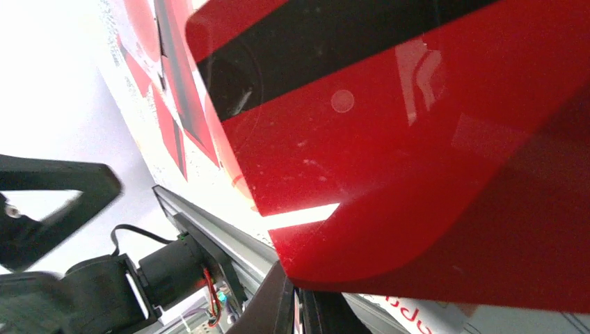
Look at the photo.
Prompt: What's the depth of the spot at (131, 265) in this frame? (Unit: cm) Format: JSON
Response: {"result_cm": 30.5}

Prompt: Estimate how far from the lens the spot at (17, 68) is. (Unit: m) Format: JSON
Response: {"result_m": 0.475}

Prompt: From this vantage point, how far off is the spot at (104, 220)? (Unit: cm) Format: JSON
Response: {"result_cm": 55.8}

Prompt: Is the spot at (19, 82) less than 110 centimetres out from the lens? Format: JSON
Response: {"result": true}

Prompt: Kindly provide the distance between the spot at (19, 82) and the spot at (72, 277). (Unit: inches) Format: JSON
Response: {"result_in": 15.7}

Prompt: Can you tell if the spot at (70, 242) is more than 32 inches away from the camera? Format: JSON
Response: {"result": false}

